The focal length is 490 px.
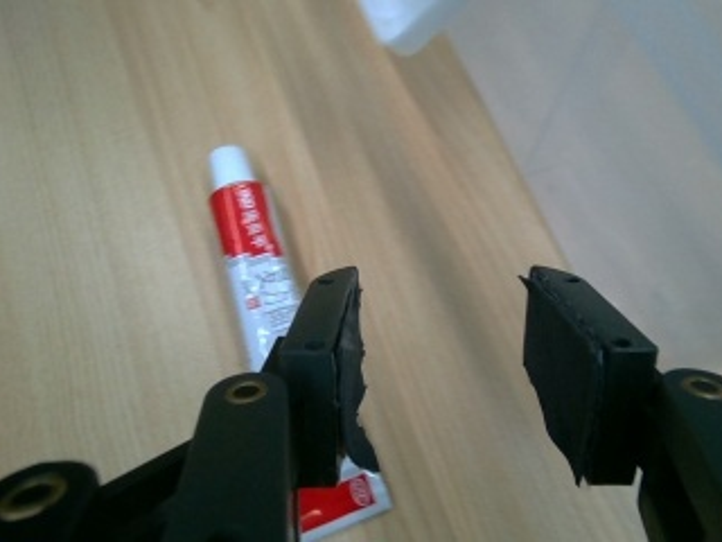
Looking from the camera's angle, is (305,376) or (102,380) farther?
(102,380)

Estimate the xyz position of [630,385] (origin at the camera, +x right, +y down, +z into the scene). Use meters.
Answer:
(0.038, 0.016, 0.067)

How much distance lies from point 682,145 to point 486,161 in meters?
0.082

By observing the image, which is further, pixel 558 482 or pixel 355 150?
pixel 355 150

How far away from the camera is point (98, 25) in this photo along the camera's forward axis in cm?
22.3

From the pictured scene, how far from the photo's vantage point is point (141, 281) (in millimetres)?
184

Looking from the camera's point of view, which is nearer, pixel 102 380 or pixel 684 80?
pixel 102 380

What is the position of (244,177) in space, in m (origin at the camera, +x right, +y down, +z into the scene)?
(-0.040, -0.033, 0.176)

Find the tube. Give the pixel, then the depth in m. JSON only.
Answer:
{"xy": [253, 251], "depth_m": 0.164}

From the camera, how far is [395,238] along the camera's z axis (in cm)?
18.3

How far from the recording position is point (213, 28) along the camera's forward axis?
0.220 metres

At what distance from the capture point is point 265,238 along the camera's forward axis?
16.6 centimetres

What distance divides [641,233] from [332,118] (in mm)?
130

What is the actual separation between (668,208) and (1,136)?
266 millimetres

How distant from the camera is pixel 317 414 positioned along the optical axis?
0.072 m

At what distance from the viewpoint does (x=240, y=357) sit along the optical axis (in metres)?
0.173

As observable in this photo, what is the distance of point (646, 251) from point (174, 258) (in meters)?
0.176

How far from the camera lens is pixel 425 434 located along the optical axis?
161 millimetres
